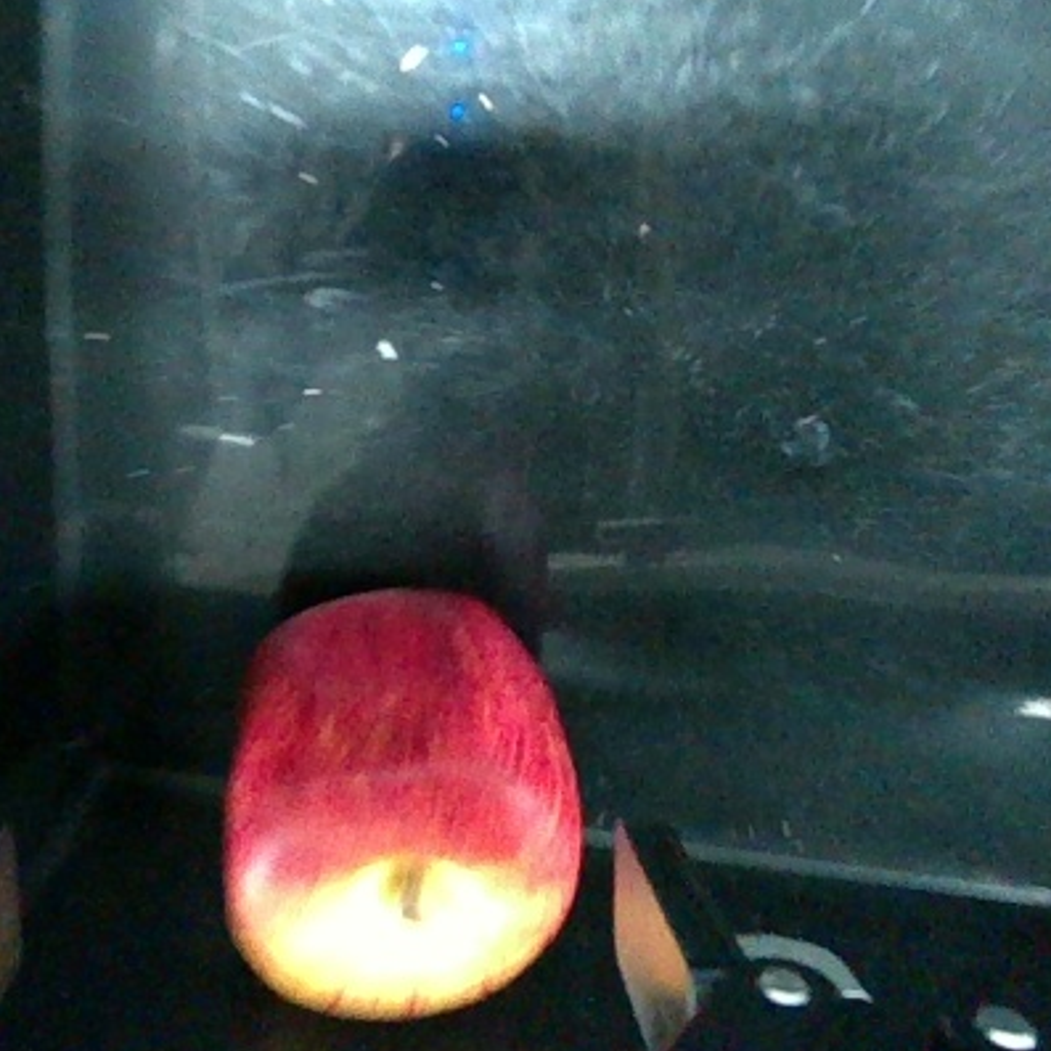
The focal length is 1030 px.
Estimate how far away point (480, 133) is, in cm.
18.2
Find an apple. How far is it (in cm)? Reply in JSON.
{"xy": [406, 819], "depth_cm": 17.0}
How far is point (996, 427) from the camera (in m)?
0.197
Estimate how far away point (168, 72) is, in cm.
18.3
